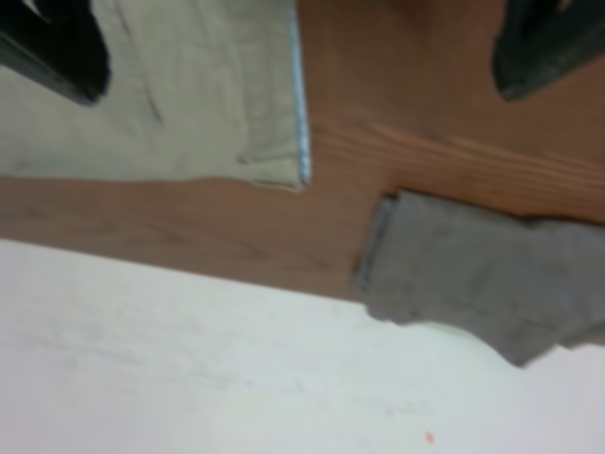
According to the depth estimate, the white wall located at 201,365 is 547 millimetres from the camera.
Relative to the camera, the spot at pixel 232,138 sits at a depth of 346 millimetres.
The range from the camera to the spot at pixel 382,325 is 594 millimetres.
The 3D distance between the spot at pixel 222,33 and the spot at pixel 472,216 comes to 258 millimetres.
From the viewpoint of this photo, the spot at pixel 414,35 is 255 millimetres away.
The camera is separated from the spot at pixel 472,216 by 369 millimetres.
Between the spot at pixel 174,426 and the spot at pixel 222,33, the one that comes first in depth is the spot at pixel 222,33.
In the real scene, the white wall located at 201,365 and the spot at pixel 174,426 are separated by 79 millimetres, point to point.
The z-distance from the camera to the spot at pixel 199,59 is 290 millimetres.
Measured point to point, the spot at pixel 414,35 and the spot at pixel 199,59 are 147 millimetres apart.
